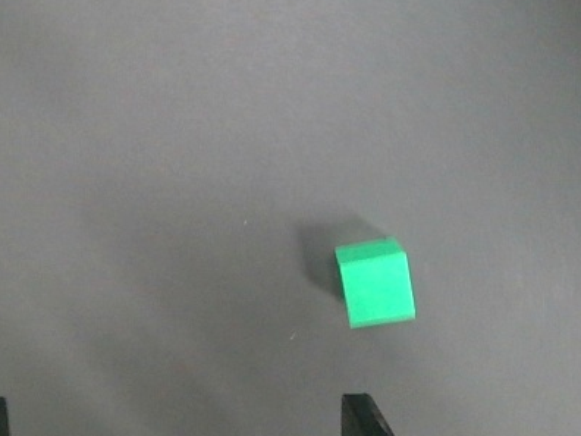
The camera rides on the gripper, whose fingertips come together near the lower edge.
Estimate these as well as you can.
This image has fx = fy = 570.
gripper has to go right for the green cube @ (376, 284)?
yes
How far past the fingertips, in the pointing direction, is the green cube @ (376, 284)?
14.0 cm
